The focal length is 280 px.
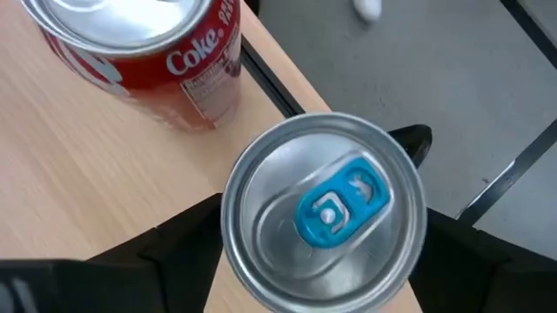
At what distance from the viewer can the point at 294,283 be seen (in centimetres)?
7.5

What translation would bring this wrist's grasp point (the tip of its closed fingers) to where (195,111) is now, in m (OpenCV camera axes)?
(-0.050, -0.040, 0.020)

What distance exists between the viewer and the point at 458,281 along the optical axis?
0.07 metres

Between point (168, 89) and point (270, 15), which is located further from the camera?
point (270, 15)

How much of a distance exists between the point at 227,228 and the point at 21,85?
199mm

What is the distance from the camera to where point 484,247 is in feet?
0.22

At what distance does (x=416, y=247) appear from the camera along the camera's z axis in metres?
0.07

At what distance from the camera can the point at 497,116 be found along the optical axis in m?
1.16

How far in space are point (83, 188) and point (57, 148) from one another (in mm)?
31

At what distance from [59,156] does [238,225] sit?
0.17 metres

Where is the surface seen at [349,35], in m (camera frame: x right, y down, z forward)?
(0.265, -0.488, 1.116)

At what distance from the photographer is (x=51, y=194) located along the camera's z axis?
18.0cm

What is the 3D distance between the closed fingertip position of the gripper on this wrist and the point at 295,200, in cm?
3.4

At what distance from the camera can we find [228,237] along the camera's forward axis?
0.08 m

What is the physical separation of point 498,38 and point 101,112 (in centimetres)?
151.8

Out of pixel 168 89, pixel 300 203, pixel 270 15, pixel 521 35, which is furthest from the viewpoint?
pixel 521 35

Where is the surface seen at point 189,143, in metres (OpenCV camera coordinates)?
(-0.063, -0.010, 0.192)

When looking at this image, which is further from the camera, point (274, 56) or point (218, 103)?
point (274, 56)

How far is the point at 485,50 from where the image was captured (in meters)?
1.18

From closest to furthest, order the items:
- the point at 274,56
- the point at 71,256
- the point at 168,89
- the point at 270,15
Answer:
the point at 168,89, the point at 71,256, the point at 274,56, the point at 270,15

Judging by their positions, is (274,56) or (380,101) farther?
(380,101)

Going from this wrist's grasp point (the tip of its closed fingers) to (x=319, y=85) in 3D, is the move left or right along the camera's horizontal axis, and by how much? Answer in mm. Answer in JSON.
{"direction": "right", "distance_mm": 133}

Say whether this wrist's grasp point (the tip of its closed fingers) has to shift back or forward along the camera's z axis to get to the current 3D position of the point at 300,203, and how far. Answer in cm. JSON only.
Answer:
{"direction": "back", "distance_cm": 3.5}

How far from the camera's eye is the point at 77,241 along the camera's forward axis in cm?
18.0

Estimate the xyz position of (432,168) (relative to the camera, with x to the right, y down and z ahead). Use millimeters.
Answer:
(589, 39, 1111)

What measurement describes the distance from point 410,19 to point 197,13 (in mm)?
1309

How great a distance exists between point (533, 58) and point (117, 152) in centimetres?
161.8
